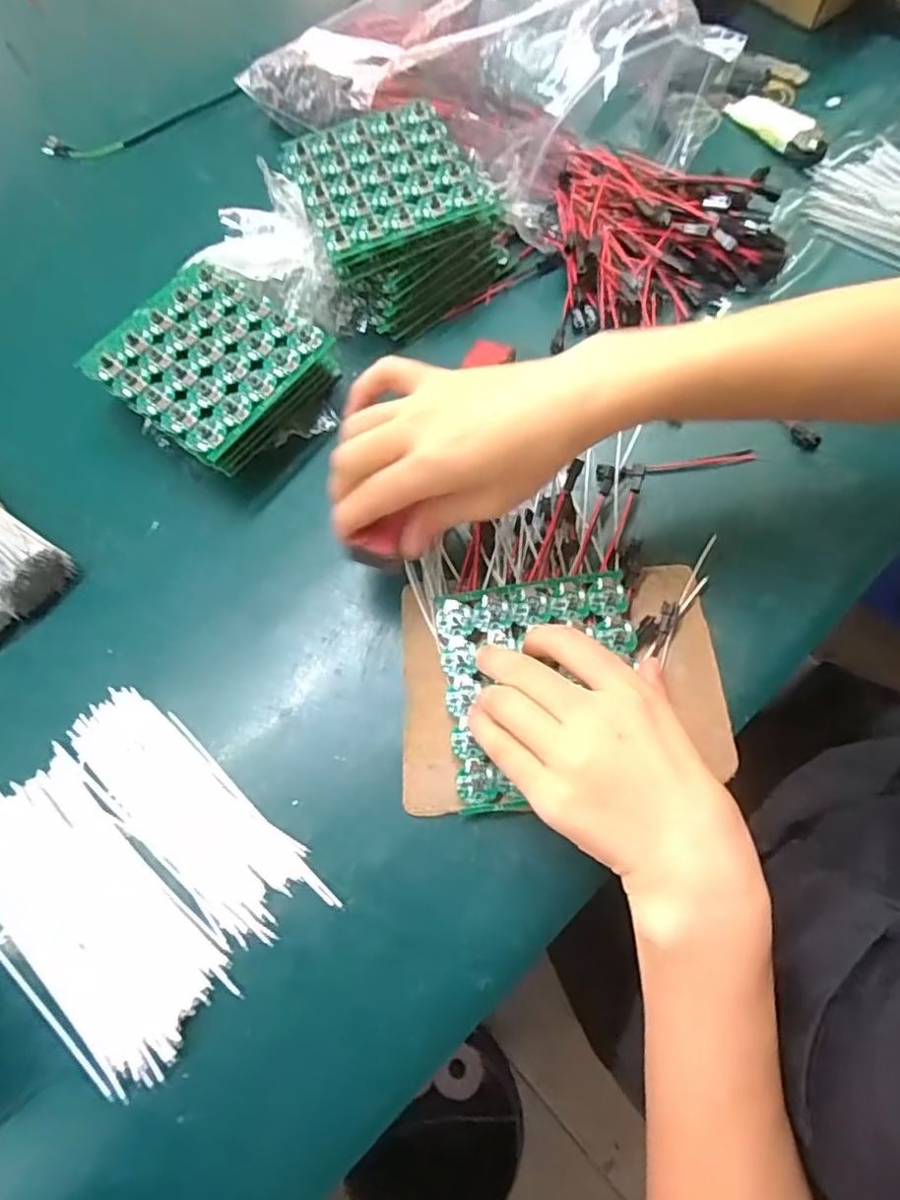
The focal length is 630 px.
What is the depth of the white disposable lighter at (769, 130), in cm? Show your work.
Endpoints: (727, 103), (823, 156)
Physical span ≈ 8.7 cm
Span in the image = √((823 − 727)² + (156 − 103)²) = 110 px
Depth = focal length × physical span ÷ span in the image = 630 × 8.7 ÷ 110 = 49.8 cm
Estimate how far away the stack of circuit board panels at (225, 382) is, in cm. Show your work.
Endpoints: (147, 300), (308, 431)
Physical span ≈ 13.6 cm
Span in the image = √((308 − 147)² + (431 − 300)²) = 208 px
Depth = focal length × physical span ÷ span in the image = 630 × 13.6 ÷ 208 = 41.2 cm
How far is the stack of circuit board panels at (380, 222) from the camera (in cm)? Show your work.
Endpoints: (349, 119), (443, 319)
Physical span ≈ 15.6 cm
Span in the image = √((443 − 349)² + (319 − 119)²) = 221 px
Depth = focal length × physical span ÷ span in the image = 630 × 15.6 ÷ 221 = 44.5 cm
